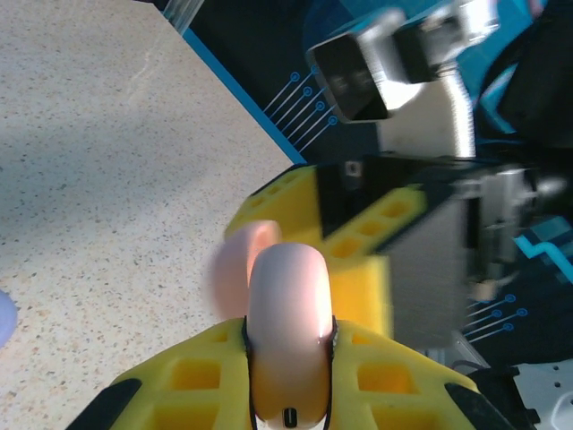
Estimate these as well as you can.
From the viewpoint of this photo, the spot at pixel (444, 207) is 11.0 centimetres away.
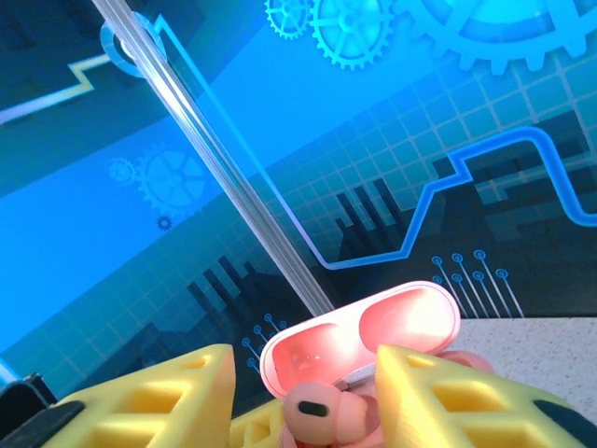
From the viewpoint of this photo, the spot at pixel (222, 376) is 8.2 centimetres away.
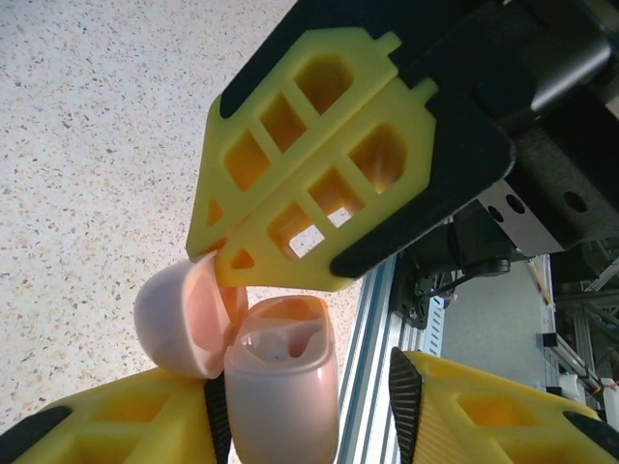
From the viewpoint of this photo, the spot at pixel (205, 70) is 36.4 centimetres away.
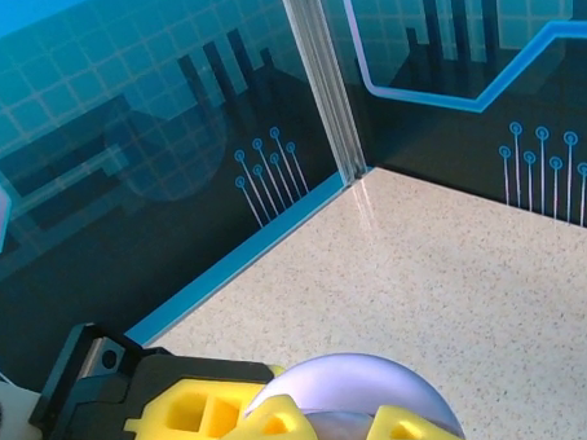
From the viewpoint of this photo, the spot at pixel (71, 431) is 15.8 centimetres away.
